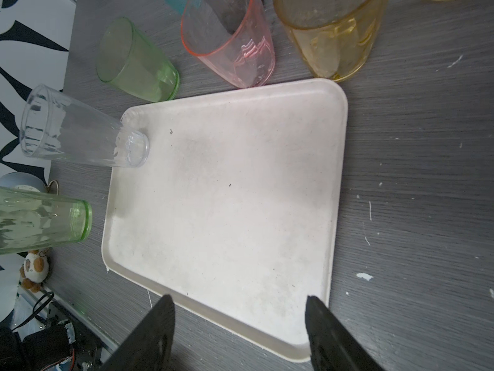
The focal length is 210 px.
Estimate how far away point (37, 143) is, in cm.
24.7
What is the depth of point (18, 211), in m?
0.235
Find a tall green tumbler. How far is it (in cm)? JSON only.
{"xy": [134, 66], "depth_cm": 26.5}
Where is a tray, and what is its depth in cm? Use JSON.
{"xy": [220, 219], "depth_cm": 27.0}
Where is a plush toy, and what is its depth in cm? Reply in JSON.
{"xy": [35, 267], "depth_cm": 45.4}
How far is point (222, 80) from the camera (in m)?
0.297
